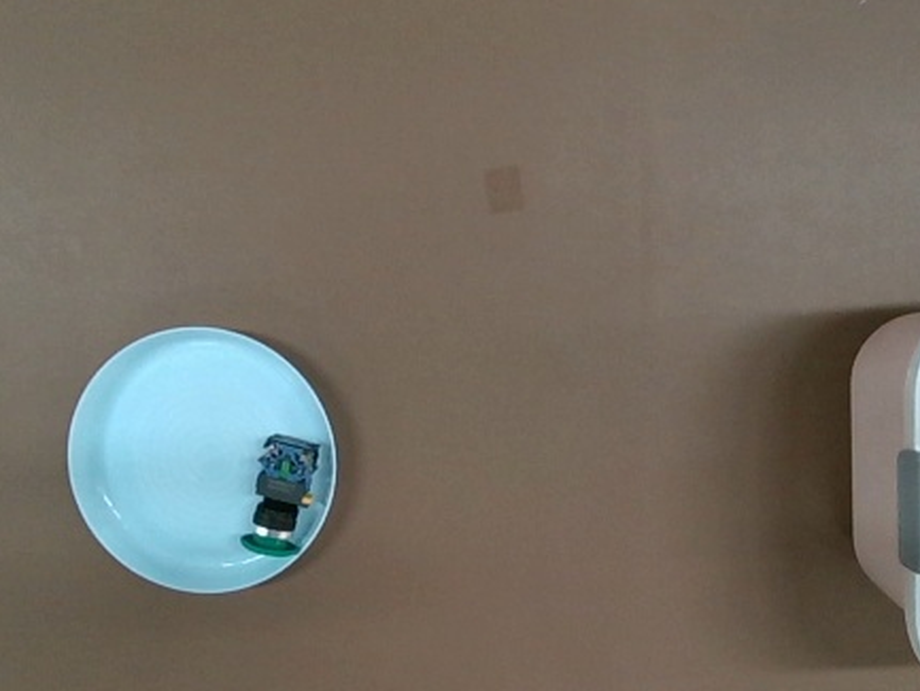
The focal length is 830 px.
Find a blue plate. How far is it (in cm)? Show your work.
Pixel: (154, 466)
Opposite edges: (66, 461), (336, 461)
Size in the image = 336 - 66 = 270 px
Real size: about 18.6 cm
Depth = focal length * real size / size in the image = 830 * 18.6 / 270 = 57.2 cm
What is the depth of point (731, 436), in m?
0.57
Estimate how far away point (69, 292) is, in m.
0.56
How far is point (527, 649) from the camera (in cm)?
59.0
